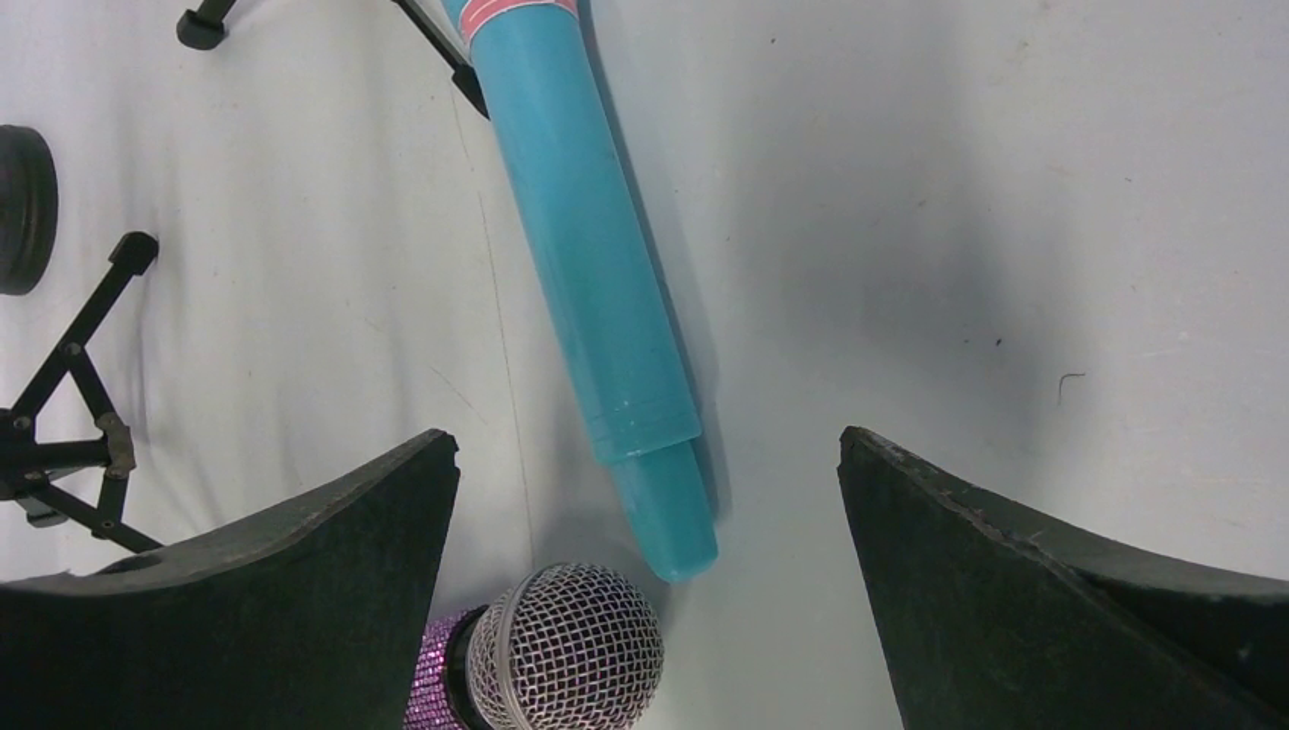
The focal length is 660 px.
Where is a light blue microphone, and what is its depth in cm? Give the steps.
Position in the image: (522, 34)
Endpoints: (545, 296), (650, 261)
Size in pixels = √((650 - 545)² + (296 - 261)²) = 111 px
True size ≈ 3.2 cm
Depth = focal length · true size / size in pixels = 660 · 3.2 / 111 = 19.0 cm
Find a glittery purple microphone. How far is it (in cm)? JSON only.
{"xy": [538, 662], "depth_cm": 16.6}
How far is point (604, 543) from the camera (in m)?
0.212
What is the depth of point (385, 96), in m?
0.262
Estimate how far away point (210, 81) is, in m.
0.324
